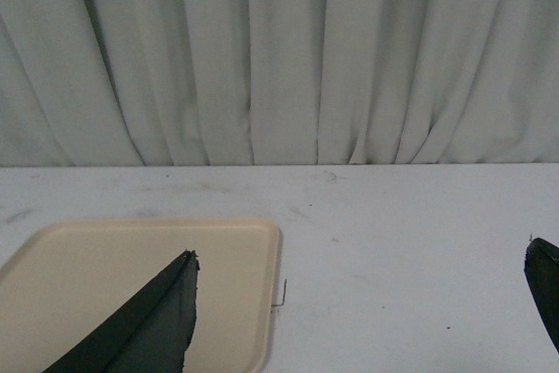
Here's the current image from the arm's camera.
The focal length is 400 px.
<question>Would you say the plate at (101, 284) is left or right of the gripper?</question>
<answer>left</answer>
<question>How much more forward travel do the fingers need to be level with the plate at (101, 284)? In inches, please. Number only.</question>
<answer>9.0</answer>
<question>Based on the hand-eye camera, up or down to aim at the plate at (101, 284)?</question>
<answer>down</answer>
